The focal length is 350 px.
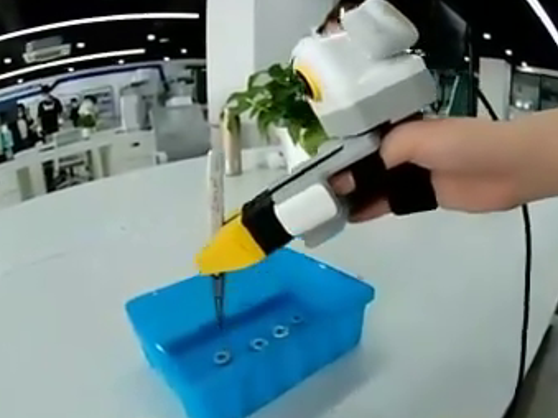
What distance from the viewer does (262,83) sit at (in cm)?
83.8

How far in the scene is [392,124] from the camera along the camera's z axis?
7.30 inches

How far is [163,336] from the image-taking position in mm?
268

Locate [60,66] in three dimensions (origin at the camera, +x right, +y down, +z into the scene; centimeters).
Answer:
(-314.6, -217.4, 400.9)

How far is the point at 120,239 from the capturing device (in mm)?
528

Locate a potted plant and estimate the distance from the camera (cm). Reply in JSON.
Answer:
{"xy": [279, 104], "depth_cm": 73.1}

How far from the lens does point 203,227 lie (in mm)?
558

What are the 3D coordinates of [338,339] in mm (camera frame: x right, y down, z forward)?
(46, 101, 252)

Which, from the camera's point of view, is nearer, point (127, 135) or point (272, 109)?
point (272, 109)

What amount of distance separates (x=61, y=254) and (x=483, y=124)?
574 millimetres

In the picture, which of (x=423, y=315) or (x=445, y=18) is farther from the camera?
(x=445, y=18)

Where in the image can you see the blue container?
(311, 310)

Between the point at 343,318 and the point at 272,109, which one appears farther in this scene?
the point at 272,109

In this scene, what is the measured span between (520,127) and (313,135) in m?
0.582

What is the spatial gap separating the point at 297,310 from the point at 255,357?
13.6cm

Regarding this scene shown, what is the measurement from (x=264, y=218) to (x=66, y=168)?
4.350 metres

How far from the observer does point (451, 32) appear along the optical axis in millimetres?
1608

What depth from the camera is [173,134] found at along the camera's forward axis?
2446mm

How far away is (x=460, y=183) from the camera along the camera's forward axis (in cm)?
18.5

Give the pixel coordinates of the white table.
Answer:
(0, 328)
